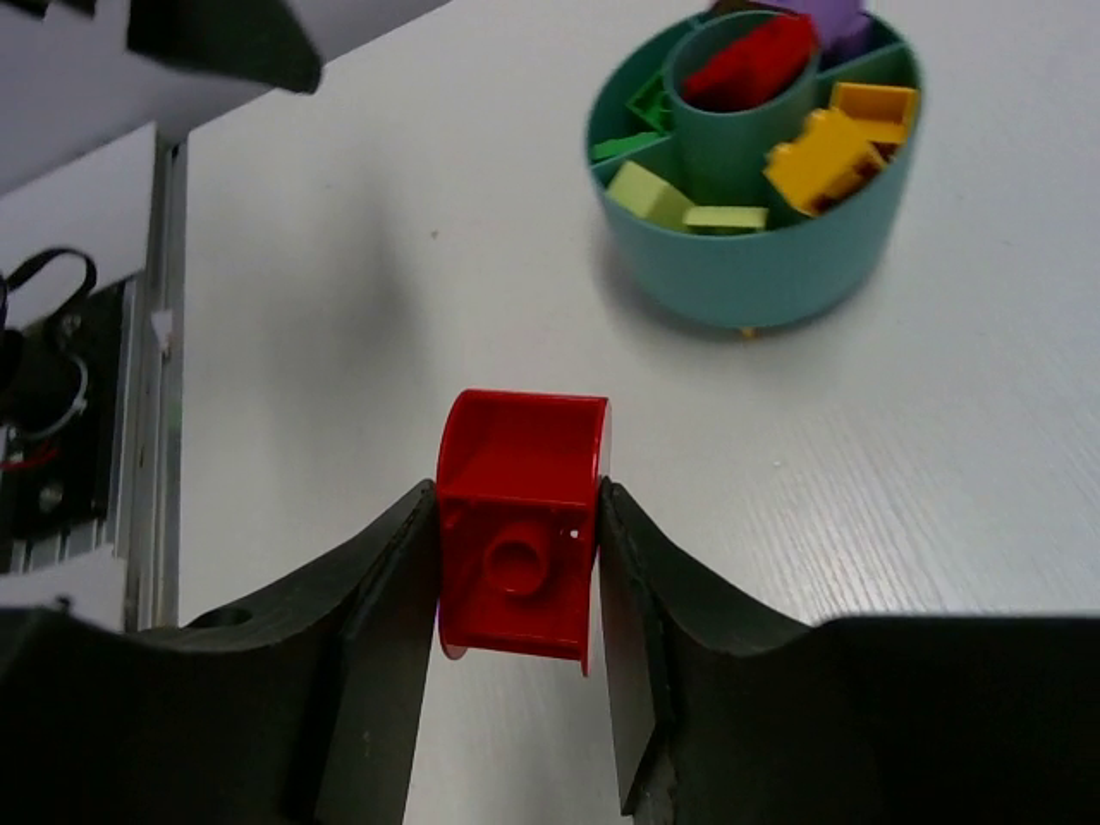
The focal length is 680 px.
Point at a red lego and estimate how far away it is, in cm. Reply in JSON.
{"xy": [521, 456], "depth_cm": 13.8}
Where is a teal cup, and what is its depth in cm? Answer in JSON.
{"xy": [777, 275], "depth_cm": 29.6}
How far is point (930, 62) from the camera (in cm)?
39.9
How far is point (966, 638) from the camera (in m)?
0.034
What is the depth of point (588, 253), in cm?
41.6
